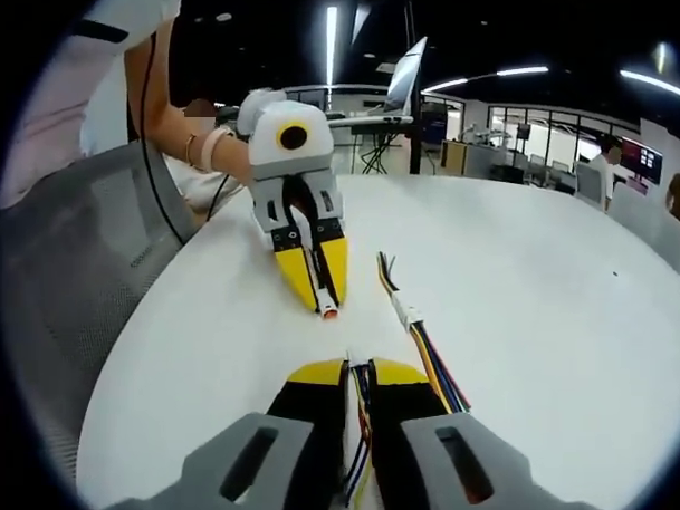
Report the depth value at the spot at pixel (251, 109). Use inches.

6.7in

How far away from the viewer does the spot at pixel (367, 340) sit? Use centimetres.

14.1cm

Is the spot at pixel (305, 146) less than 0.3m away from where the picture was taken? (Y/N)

Y

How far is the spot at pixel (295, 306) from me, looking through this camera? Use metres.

0.171m

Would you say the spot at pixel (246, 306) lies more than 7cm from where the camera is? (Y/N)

Y

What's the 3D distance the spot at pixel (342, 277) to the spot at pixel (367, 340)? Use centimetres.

5.0cm

